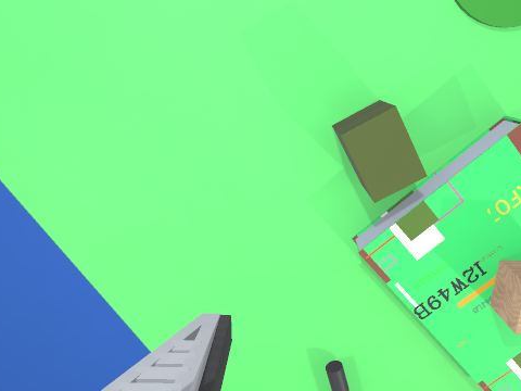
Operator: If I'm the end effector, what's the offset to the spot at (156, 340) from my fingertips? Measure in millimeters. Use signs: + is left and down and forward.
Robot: 140, 160, 212
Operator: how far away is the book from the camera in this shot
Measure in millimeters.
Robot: 294
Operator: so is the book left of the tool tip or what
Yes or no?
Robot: no
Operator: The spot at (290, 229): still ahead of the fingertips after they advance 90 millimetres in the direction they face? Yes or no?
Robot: yes
